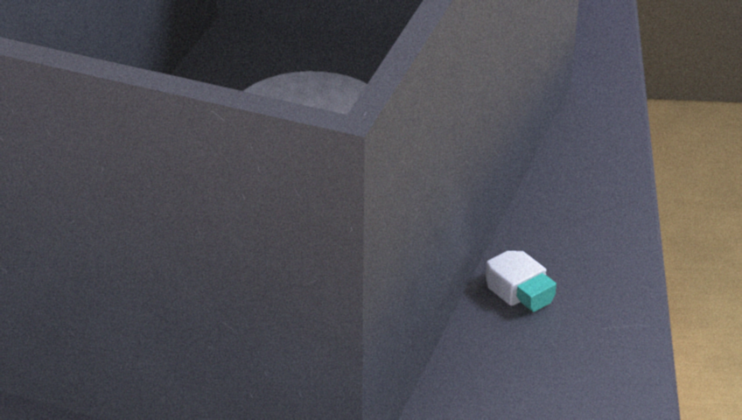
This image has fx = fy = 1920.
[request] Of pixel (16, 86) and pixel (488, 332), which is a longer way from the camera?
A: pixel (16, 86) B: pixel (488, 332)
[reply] B: pixel (488, 332)
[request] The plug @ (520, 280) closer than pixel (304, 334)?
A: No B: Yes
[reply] A: No
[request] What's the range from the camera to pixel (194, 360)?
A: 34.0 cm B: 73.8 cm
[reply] B: 73.8 cm
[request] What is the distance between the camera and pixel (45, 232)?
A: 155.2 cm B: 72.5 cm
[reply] B: 72.5 cm
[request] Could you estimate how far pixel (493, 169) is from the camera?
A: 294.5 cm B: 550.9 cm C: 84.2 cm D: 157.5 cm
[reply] C: 84.2 cm
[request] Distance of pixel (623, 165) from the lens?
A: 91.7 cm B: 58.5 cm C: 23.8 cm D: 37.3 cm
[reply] A: 91.7 cm
